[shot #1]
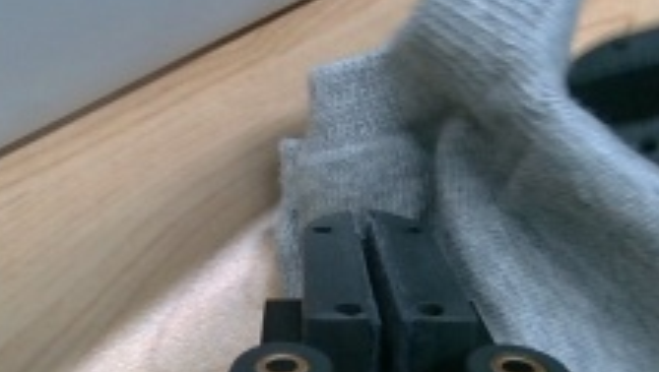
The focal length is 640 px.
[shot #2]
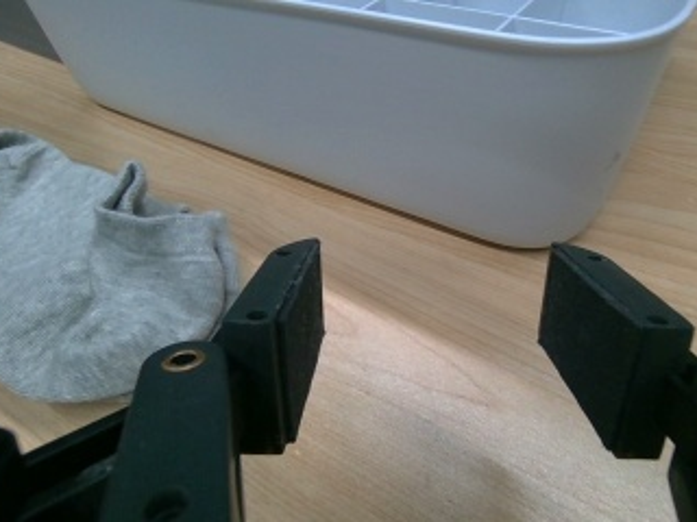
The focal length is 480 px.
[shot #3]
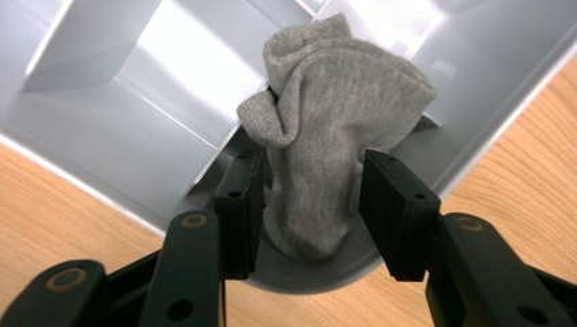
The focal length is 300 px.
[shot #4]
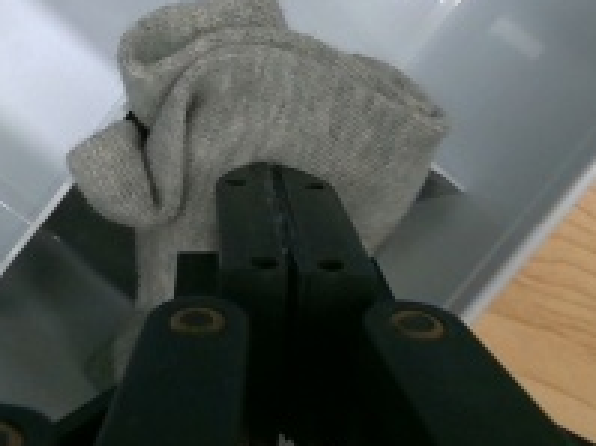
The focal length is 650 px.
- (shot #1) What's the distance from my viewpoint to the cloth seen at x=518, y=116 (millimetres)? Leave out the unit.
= 81
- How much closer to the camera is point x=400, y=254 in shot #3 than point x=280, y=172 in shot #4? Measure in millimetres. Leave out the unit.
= 26
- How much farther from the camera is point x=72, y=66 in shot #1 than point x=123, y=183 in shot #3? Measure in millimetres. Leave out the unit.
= 24
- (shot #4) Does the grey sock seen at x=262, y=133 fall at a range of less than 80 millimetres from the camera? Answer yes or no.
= no
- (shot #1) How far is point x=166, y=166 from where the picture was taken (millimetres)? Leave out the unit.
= 131
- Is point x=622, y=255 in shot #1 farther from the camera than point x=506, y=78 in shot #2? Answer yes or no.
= no
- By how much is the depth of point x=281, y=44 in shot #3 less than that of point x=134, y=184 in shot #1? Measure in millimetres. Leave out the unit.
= 40
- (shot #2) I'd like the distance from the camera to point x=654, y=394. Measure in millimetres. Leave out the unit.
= 69
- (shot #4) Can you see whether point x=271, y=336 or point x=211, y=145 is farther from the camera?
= point x=211, y=145
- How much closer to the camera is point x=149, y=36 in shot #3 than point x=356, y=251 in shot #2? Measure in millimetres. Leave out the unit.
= 37
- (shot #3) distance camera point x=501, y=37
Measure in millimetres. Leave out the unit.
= 113
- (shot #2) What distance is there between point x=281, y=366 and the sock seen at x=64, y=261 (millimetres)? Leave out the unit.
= 134
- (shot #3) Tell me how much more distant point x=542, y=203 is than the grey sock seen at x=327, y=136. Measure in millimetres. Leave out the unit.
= 91
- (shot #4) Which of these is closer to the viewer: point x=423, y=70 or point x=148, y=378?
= point x=148, y=378
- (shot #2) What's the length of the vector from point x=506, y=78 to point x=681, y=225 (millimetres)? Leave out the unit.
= 106
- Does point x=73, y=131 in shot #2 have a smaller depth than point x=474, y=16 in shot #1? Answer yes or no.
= no
